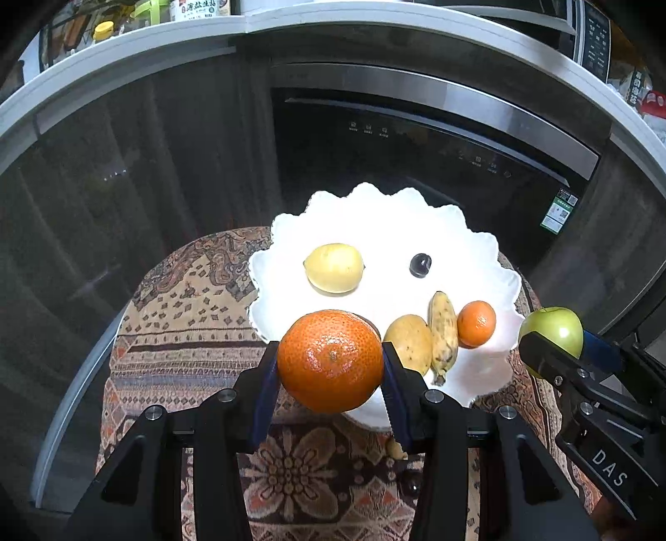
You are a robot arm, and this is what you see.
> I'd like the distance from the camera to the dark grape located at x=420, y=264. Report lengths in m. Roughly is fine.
0.29 m
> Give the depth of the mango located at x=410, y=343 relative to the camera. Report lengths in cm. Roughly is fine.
21 cm
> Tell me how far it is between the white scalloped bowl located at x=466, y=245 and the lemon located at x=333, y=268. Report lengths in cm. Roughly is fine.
17 cm
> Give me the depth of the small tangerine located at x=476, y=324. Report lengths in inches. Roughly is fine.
9 in
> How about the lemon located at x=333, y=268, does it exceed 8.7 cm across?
Nope
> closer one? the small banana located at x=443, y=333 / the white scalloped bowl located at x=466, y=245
The small banana
